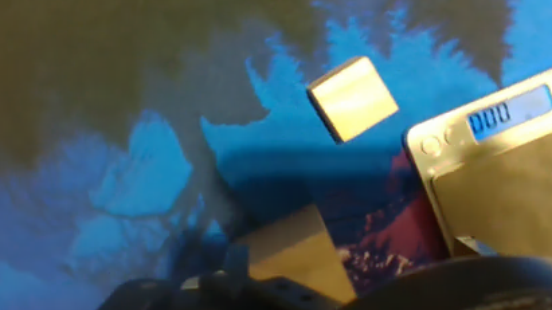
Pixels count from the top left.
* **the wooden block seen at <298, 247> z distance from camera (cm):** 27.0
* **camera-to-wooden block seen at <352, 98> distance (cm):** 28.3
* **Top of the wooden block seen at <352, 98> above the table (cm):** 3.0
